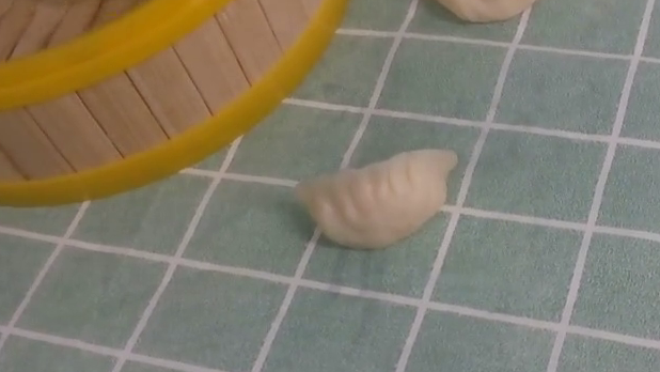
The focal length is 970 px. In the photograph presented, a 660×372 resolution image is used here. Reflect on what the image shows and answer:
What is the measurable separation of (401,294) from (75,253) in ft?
0.42

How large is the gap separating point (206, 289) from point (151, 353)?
1.16 inches

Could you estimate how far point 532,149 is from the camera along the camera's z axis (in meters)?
0.35

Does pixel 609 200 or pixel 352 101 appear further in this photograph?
pixel 352 101

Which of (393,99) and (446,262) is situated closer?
(446,262)

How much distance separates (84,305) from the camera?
362 mm

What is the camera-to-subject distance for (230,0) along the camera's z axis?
361mm

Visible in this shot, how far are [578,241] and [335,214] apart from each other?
0.08 m

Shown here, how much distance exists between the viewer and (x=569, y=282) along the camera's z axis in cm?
31.5

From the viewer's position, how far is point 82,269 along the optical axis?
0.37 metres

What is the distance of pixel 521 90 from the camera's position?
37.2cm

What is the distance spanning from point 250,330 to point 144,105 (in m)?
0.09

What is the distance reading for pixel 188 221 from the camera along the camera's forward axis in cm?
37.4

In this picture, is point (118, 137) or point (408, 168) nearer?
point (408, 168)

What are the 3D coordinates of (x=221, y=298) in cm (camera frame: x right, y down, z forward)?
(-3.8, 4.0, 34.7)

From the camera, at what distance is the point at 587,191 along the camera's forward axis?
335mm

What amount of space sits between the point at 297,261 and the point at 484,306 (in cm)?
7.2

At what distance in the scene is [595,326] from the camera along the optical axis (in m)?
0.30

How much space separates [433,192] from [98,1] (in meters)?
0.18

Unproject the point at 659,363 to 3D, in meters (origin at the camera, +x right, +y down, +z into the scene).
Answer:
(0.102, 0.055, 0.288)

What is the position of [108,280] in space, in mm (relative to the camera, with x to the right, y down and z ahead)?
(-81, 35, 366)
